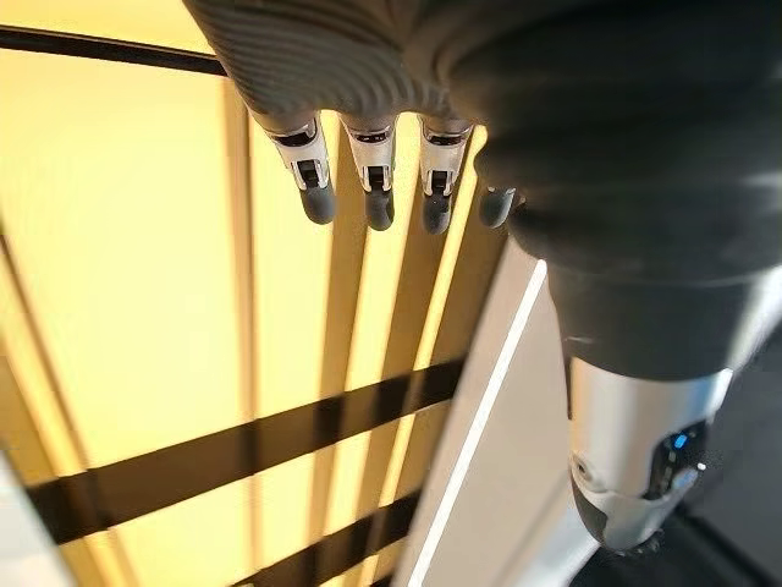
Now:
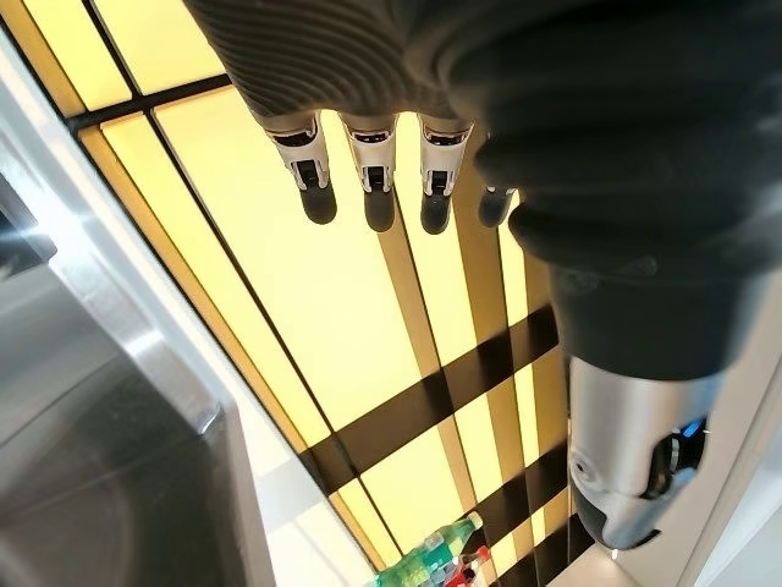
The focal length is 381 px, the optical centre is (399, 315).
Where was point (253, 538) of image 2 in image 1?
out of view
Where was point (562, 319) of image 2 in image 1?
on the gripper
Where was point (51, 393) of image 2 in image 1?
out of view
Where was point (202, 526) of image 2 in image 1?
out of view
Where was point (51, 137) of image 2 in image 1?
out of view
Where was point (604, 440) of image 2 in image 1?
on the gripper
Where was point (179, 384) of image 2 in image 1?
out of view
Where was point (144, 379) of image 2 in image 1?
out of view
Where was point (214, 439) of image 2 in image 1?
out of view
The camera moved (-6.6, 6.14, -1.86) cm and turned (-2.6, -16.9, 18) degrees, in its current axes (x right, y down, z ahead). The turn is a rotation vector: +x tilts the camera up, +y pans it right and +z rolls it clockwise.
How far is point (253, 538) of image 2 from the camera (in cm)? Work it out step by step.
In image 1: out of view, so can't triangulate
Depth ≈ 29.7 cm
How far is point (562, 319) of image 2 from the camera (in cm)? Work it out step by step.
In image 1: it moves with the camera, so can't triangulate
Depth ≈ 7.7 cm
